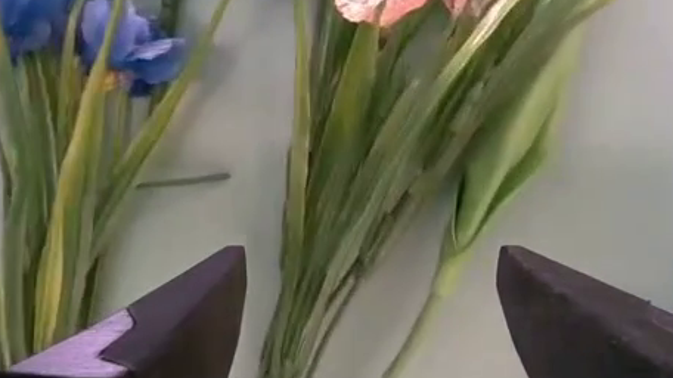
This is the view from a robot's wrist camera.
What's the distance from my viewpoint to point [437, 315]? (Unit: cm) Depth: 15.9 cm.
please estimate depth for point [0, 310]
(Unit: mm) About 142 mm from the camera.
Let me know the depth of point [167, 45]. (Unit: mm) I'd estimate 145 mm.
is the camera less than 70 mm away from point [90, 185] No.
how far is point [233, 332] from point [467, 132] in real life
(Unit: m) Roughly 0.083 m in a straight line.
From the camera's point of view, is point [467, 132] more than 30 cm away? No.
